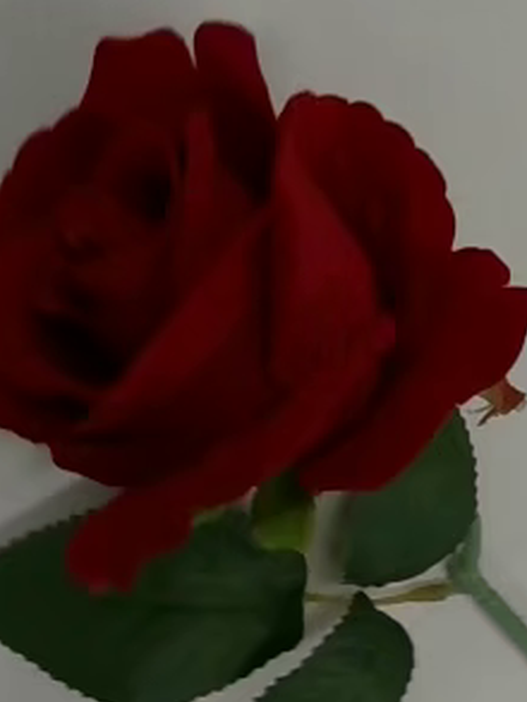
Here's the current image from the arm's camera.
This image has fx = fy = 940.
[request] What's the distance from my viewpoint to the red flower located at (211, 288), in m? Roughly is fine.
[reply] 0.13
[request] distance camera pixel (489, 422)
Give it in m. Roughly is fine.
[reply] 0.23
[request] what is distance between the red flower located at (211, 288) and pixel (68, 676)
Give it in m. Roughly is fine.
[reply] 0.11
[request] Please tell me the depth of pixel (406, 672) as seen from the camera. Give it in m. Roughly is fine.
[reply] 0.22
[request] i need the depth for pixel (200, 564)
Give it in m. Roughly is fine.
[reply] 0.19
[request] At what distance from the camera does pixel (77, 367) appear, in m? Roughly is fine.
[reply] 0.14
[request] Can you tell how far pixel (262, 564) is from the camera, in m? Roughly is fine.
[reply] 0.19
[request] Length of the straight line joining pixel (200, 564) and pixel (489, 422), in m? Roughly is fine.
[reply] 0.08
